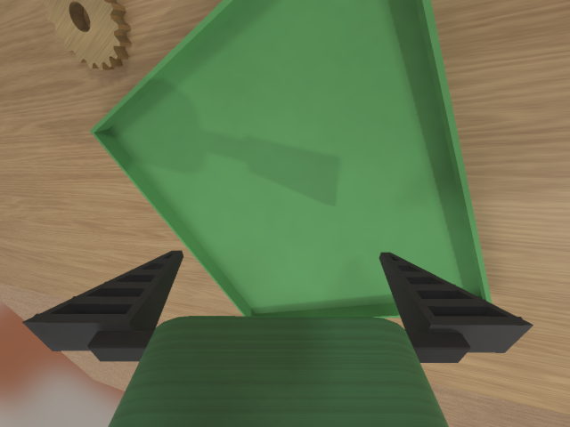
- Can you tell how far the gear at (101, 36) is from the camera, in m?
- approximately 0.127 m
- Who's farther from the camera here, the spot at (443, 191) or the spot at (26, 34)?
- the spot at (26, 34)
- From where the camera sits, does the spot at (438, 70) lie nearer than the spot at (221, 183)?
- yes
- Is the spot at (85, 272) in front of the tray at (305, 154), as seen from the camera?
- no
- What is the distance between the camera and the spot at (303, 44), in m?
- approximately 0.107 m
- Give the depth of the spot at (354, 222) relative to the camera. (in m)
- approximately 0.150 m
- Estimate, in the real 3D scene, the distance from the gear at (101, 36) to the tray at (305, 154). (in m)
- approximately 0.128 m
